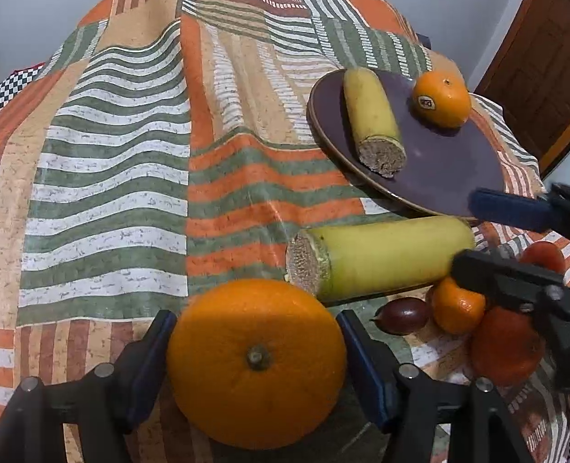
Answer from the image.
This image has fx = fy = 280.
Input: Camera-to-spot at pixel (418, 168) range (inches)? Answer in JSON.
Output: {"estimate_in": 7.9}
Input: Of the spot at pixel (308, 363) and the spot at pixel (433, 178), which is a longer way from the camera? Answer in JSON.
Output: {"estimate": "spot at pixel (433, 178)"}
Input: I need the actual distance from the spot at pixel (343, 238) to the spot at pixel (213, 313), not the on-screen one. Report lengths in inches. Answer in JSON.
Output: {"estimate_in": 2.7}
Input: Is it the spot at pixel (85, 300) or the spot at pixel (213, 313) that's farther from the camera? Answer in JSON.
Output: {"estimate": "spot at pixel (85, 300)"}
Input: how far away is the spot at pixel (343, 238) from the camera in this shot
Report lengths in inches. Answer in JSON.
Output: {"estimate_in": 4.9}
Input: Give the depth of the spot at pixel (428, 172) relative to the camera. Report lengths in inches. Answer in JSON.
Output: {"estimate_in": 7.9}
